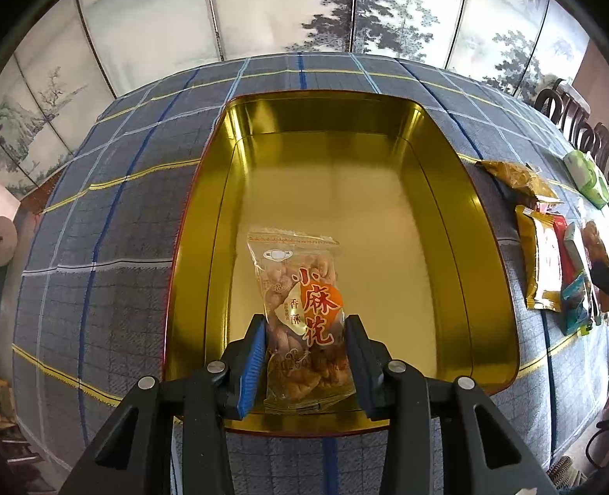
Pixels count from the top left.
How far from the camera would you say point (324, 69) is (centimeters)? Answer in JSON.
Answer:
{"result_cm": 31.7}
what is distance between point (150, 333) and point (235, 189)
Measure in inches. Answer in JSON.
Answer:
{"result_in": 5.1}
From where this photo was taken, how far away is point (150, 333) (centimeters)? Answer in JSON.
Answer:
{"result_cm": 13.5}
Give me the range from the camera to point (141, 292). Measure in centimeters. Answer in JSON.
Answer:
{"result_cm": 14.9}
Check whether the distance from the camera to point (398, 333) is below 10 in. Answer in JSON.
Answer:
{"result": true}
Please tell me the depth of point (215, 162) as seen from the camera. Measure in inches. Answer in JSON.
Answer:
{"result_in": 6.2}
